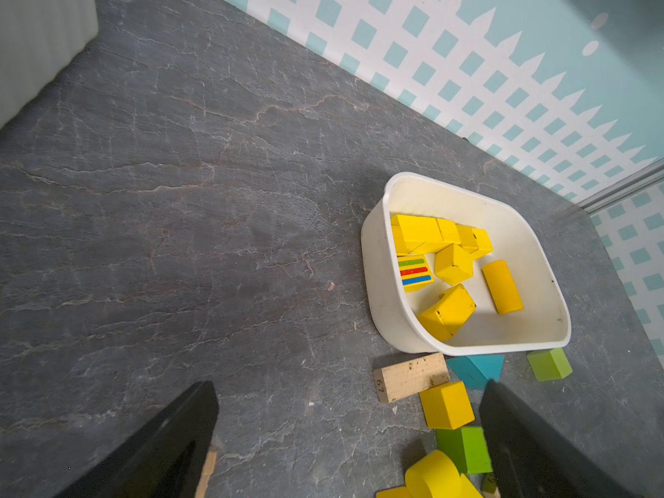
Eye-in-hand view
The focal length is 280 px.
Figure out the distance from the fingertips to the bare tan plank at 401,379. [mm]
158 millimetres
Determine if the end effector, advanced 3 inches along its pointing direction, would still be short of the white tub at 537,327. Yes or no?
yes
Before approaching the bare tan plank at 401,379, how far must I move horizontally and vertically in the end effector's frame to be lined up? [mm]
47 millimetres to the right, 115 millimetres down
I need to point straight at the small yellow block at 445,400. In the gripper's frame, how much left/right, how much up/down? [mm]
83 millimetres to the right, 125 millimetres down
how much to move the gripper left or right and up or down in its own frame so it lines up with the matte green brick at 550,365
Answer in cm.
24.2 centimetres to the right, 18.2 centimetres down
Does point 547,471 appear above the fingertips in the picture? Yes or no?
no
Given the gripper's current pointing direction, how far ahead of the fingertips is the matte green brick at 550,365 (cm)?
16.8 centimetres
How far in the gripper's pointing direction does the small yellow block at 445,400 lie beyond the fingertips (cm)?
8.8 centimetres
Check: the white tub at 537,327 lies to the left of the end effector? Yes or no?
no
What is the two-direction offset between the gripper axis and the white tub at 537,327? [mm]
222 millimetres to the right, 141 millimetres down
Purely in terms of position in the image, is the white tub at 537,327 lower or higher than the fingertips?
higher
